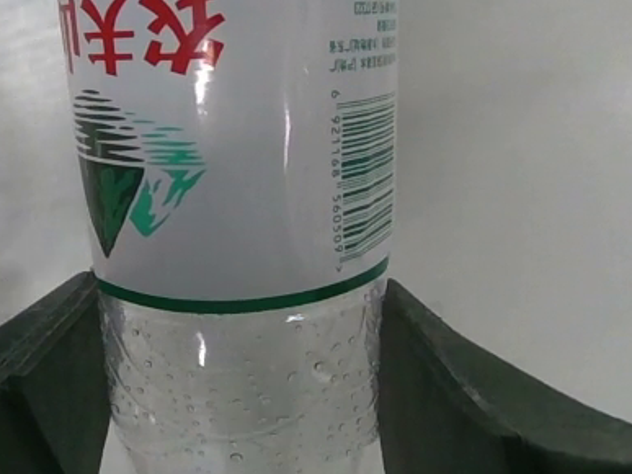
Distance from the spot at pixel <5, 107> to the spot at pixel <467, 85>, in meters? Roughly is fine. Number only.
0.13
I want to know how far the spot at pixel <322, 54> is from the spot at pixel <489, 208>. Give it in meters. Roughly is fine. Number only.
0.12
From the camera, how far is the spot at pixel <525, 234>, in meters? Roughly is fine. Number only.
0.21
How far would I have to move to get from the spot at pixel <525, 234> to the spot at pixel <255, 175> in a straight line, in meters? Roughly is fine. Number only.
0.13
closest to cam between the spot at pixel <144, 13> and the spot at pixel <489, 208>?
spot at pixel <144, 13>
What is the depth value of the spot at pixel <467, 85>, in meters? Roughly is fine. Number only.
0.20
